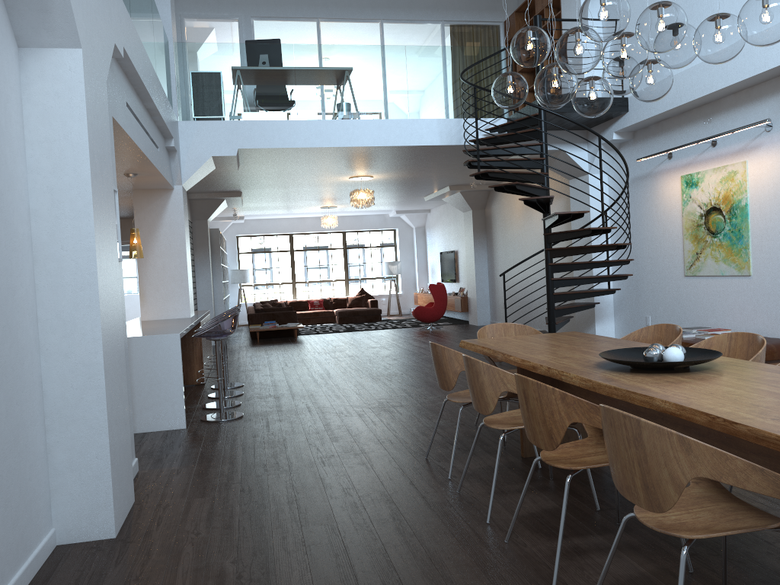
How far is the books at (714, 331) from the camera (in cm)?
727.7
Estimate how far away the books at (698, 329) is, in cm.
759.3
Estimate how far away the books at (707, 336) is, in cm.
692.2
